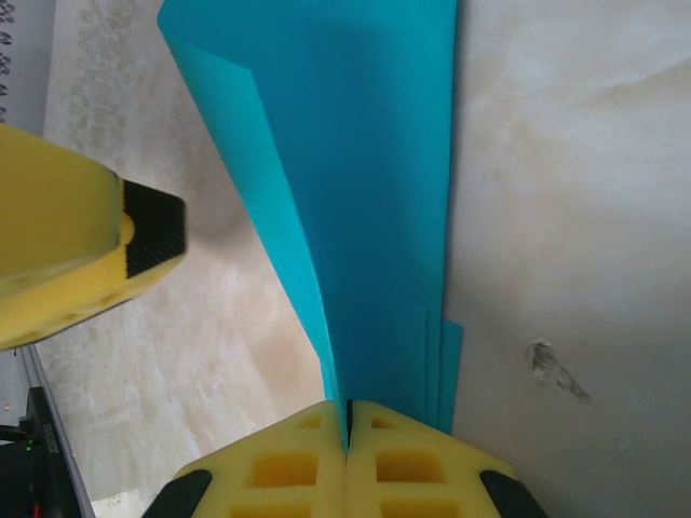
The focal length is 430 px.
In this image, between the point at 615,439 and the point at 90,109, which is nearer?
the point at 615,439

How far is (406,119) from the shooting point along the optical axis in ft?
0.289

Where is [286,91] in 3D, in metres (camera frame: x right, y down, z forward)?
(-0.013, -0.039, 0.096)

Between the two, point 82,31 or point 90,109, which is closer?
point 90,109

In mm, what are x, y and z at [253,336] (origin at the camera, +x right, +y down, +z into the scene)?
(-30, 24, 138)

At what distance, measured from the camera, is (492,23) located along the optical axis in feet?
0.266

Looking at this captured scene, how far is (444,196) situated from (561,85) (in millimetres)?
27

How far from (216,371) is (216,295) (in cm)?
2.8

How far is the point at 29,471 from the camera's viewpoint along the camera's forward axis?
0.332 m

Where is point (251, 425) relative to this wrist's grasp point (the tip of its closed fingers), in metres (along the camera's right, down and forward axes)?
(-0.031, 0.017, 0.043)

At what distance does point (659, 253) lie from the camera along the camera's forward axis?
0.197 ft

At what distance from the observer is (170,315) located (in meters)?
0.190

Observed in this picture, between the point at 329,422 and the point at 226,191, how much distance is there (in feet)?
0.340

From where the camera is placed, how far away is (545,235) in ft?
0.236

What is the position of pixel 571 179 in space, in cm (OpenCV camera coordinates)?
(3.7, -1.4, 6.9)

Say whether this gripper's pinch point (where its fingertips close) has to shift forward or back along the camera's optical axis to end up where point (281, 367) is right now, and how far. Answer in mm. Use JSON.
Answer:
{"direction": "forward", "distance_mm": 32}

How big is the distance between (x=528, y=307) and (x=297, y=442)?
46mm

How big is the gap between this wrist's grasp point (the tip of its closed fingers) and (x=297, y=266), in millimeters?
38

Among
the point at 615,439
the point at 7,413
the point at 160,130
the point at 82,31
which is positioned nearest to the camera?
the point at 615,439

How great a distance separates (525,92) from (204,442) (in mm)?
154

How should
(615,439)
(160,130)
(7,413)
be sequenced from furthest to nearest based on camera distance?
1. (7,413)
2. (160,130)
3. (615,439)

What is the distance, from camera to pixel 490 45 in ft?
0.267

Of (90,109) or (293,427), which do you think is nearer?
(293,427)

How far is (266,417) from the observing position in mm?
130

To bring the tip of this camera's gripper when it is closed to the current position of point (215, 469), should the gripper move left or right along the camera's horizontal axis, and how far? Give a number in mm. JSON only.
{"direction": "left", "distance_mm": 20}

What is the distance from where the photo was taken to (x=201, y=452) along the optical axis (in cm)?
16.0

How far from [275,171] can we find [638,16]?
72mm
